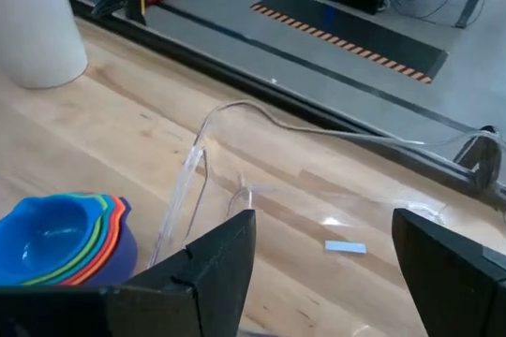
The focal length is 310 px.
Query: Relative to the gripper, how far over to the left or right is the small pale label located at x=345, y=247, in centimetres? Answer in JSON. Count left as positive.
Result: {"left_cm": -3.4}
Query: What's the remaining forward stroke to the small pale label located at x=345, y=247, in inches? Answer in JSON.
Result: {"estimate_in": 6.0}
